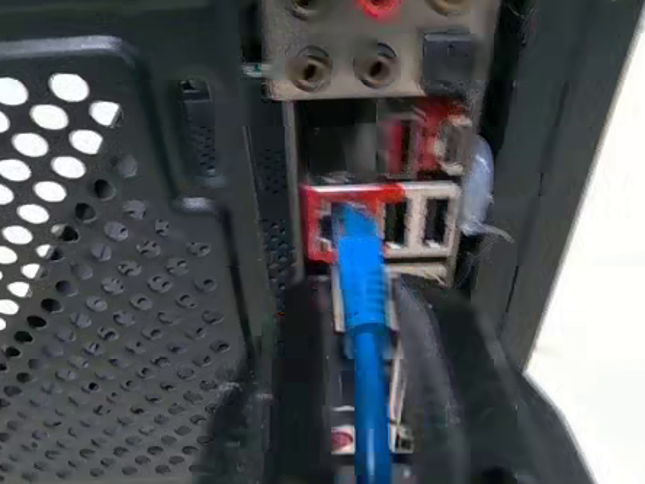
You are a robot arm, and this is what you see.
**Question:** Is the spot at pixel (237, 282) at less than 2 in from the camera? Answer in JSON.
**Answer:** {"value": false}

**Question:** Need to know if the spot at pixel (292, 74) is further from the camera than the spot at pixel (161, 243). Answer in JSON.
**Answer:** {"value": false}

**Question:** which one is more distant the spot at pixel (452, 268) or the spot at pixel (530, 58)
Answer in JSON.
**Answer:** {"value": "spot at pixel (452, 268)"}

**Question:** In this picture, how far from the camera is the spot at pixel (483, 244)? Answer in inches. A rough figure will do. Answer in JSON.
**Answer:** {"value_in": 5}

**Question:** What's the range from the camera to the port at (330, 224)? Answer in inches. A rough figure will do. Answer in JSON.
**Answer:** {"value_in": 5}

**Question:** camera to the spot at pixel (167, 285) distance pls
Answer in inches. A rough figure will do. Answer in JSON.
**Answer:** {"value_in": 5}

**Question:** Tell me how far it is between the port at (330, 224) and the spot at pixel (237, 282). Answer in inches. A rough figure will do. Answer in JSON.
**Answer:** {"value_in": 1}

